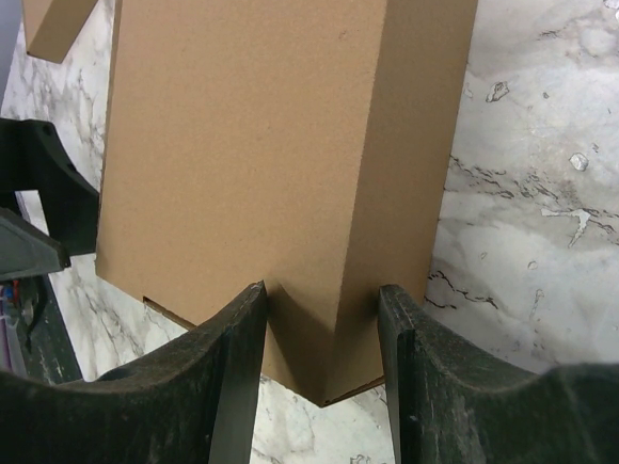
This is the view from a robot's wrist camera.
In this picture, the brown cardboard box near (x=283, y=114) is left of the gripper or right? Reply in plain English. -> Aligning the TCP with the brown cardboard box near (x=283, y=114) requires a shift to the left.
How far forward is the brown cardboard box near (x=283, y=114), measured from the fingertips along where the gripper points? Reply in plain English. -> The forward offset of the brown cardboard box near (x=283, y=114) from the gripper's fingertips along the gripper's axis is 46 millimeters.
